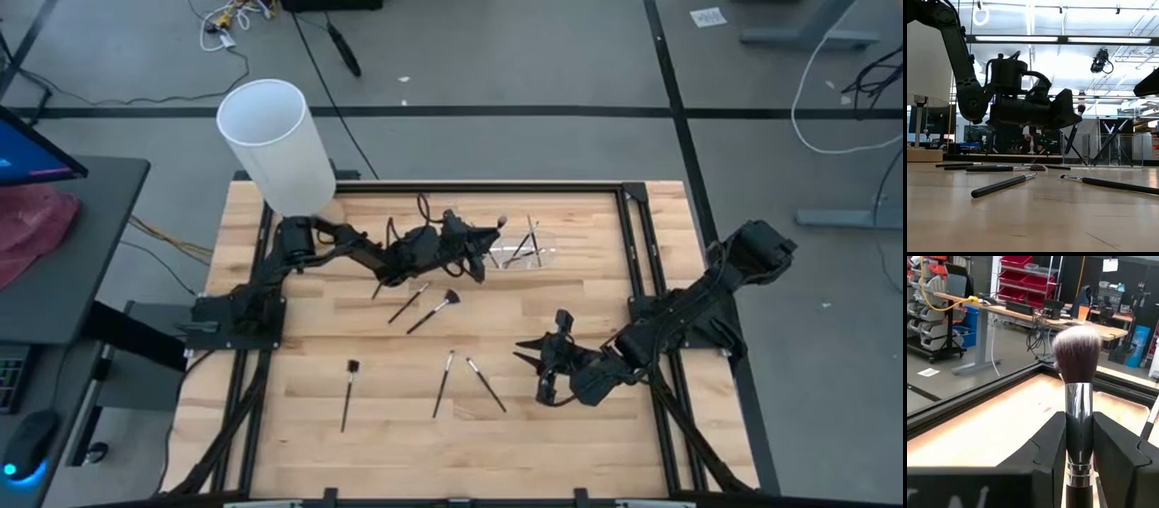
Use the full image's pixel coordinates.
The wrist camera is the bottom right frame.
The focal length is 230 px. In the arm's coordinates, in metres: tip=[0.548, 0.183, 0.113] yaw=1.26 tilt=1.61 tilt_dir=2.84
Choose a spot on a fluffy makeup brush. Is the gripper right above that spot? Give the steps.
Fluffy makeup brush: at (1076, 389)
Going straight down, the gripper lands at: (1080, 423)
Error right in the image ≈ -0.007 m
Error up in the image ≈ -0.002 m
Image right, in the arm's axes = (cos(yaw), sin(yaw)) = (cos(1.26), sin(1.26)) = (0.306, 0.952)
Image up, in the arm's axes = (-sin(yaw), cos(yaw)) = (-0.952, 0.306)
Move = error right × image right + error up × image up = -0.007 × (0.306, 0.952) + (-0.002) × (-0.952, 0.306) = (0.000, -0.007) m
New position = tip + move = (0.548, 0.183) + (0.000, -0.007) = (0.548, 0.176) m
Length of the move = √(0.000² + (-0.007)²) = 0.007 m
Lined up (within 0.02 m)? 0.007 < 0.02, so yes
